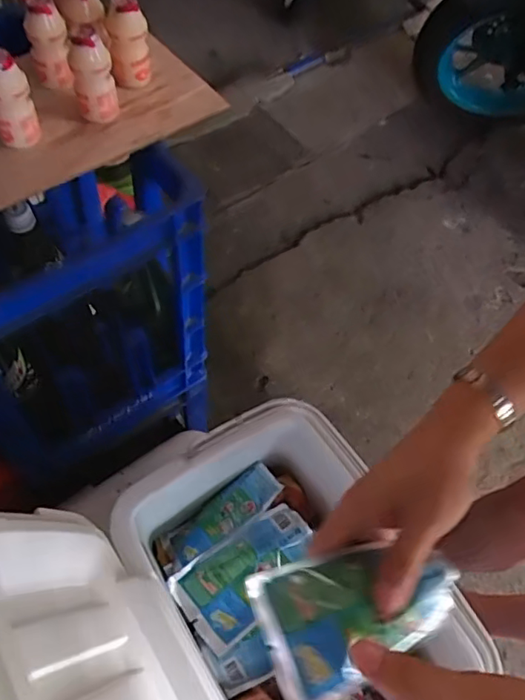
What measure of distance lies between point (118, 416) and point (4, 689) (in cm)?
52.4

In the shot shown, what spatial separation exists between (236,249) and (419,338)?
0.500 m

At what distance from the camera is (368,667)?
0.957 feet

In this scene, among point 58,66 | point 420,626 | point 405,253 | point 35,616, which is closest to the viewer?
point 35,616

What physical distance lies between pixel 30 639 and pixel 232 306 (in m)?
1.084

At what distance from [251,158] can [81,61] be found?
1061mm

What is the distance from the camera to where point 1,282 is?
2.149 feet

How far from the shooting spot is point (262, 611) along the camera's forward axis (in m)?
0.341

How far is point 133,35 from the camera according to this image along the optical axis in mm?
586

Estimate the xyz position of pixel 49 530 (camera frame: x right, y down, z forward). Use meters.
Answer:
(-0.143, 0.121, 0.373)

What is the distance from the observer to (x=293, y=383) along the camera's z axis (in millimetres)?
1279

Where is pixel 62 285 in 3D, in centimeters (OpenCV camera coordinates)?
(-18.4, -6.0, 52.1)

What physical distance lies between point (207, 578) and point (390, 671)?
247 millimetres

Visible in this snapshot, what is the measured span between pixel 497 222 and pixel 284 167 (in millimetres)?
610

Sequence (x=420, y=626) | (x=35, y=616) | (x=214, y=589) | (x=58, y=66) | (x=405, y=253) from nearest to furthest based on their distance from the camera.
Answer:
(x=35, y=616)
(x=420, y=626)
(x=214, y=589)
(x=58, y=66)
(x=405, y=253)

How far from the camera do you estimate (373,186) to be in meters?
1.645

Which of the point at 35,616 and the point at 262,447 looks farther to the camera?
the point at 262,447

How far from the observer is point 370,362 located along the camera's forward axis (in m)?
1.318

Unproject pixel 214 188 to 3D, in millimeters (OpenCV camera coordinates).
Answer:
(-125, -420, 1497)

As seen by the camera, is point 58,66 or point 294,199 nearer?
point 58,66

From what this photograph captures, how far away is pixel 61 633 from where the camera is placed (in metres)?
0.342

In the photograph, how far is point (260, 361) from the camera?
4.360 feet

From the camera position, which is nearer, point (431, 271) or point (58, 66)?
point (58, 66)
